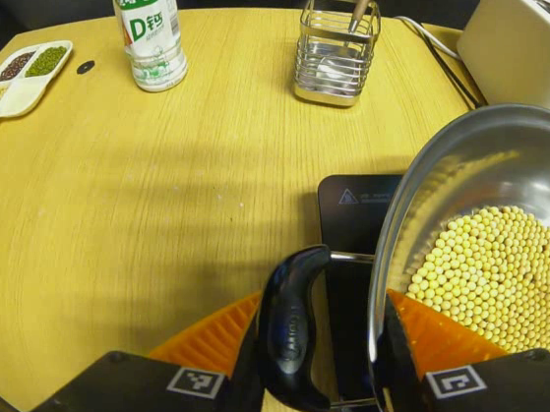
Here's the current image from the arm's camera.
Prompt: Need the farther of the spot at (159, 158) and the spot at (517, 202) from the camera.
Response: spot at (159, 158)

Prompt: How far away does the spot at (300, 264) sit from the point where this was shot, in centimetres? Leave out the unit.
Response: 12.4

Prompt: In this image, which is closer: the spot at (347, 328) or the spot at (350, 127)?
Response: spot at (347, 328)

